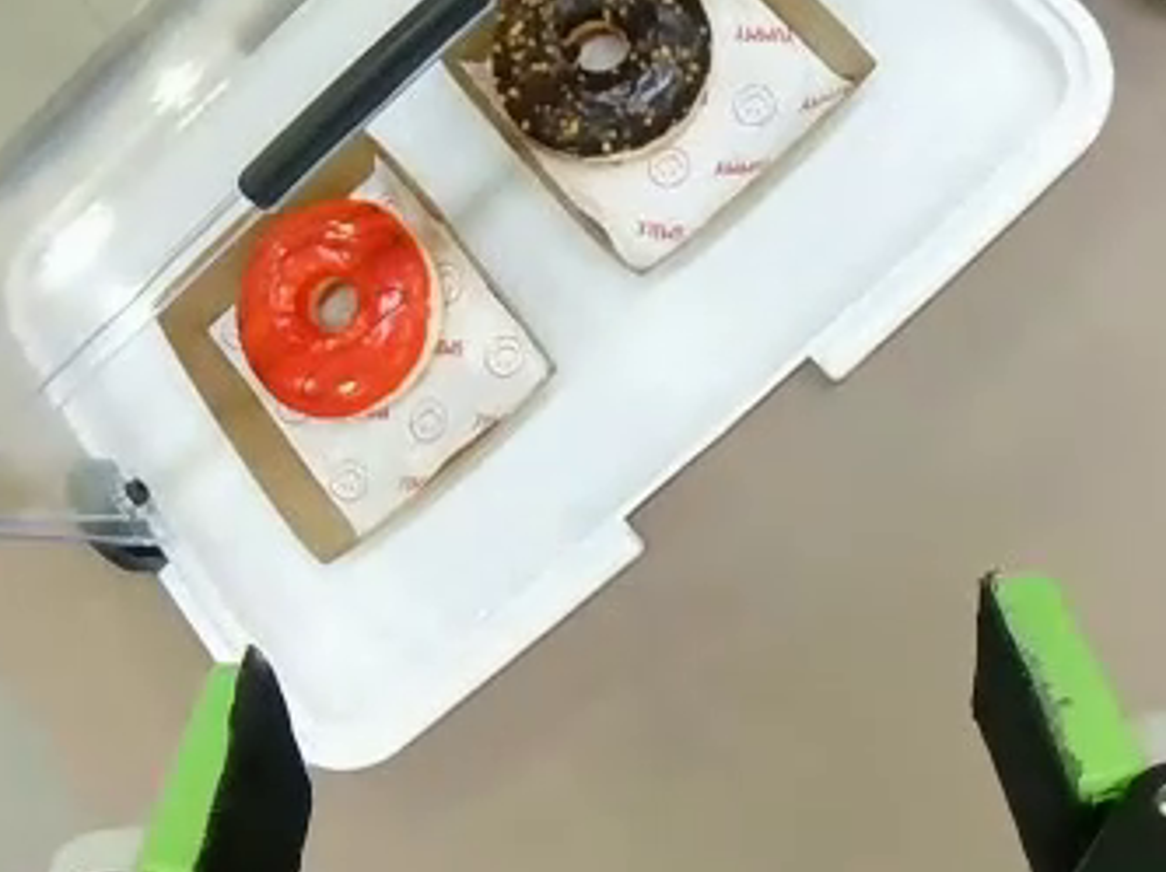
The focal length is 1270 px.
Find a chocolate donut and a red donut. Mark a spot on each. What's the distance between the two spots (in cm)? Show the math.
Chocolate donut: pixel (604, 33), depth ≈ 52.5 cm
Red donut: pixel (341, 285), depth ≈ 54.6 cm
Gap across the image ≈ 15.5 cm
Depth gap = 54.6 - 52.5 = 2.1 cm
Straight-line distance = √(gap across the image² + depth gap²) = √(15.5² + 2.1²) = 15.6 cm
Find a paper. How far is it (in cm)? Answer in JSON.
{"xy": [369, 460], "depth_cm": 54.5}
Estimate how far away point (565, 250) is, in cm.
54.0
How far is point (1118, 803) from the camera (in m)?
0.098
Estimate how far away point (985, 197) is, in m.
0.475
